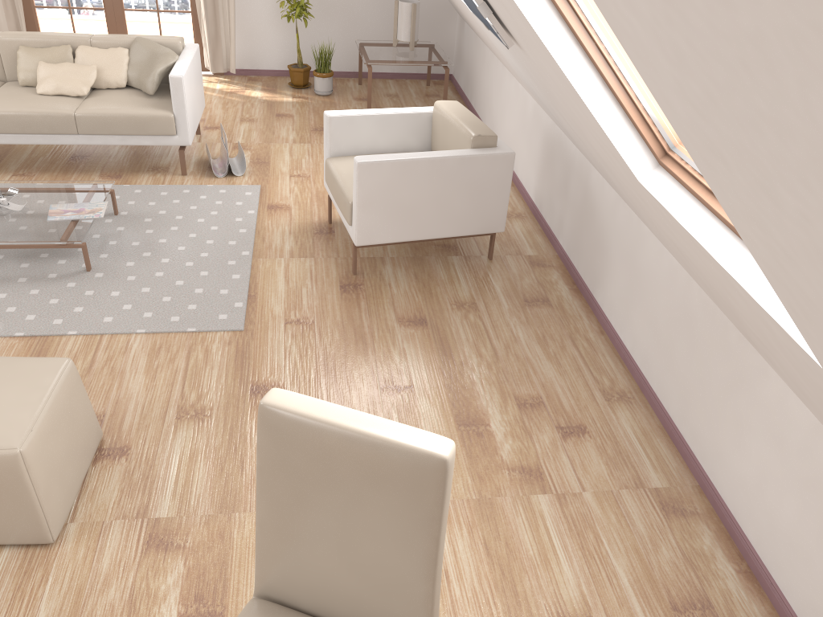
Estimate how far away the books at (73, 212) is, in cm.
364.6
